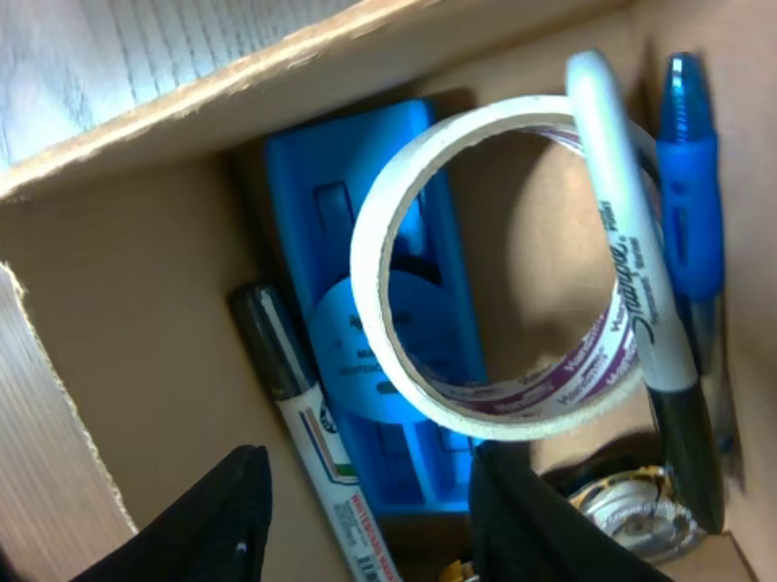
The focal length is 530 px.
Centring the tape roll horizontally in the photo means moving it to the left.
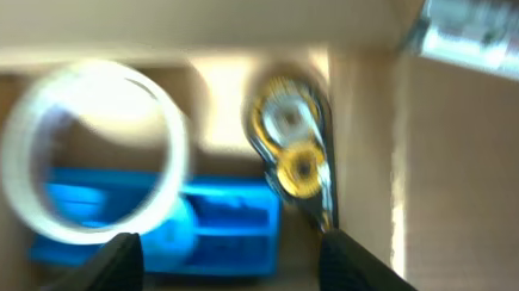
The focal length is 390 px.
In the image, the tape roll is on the left.
